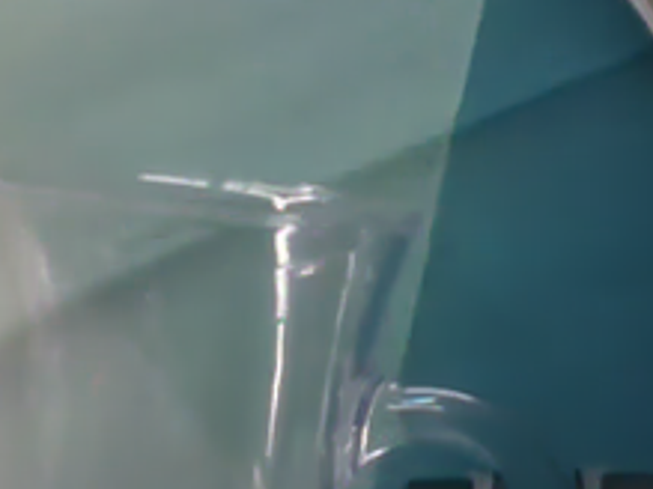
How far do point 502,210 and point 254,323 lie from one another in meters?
0.06

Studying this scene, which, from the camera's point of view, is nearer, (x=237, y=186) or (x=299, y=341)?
(x=299, y=341)

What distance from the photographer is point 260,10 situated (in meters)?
0.30

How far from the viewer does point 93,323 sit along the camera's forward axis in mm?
289

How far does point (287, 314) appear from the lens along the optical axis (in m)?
0.28

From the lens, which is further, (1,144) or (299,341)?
(1,144)

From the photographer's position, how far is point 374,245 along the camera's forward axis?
0.955 ft

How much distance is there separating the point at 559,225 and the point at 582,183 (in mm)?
10

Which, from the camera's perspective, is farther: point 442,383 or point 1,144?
point 1,144

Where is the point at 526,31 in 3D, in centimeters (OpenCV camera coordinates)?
(4.3, -4.6, 28.7)

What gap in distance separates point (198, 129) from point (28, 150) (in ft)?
0.13

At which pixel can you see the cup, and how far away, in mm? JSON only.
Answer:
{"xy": [150, 356], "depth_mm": 286}

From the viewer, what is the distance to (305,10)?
30.0 centimetres

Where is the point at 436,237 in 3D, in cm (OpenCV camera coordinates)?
(2.3, -0.1, 29.2)

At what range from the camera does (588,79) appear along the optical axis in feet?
0.93

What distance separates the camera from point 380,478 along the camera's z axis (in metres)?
0.27

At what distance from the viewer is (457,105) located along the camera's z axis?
0.955 ft

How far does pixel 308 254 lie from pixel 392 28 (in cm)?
5.3
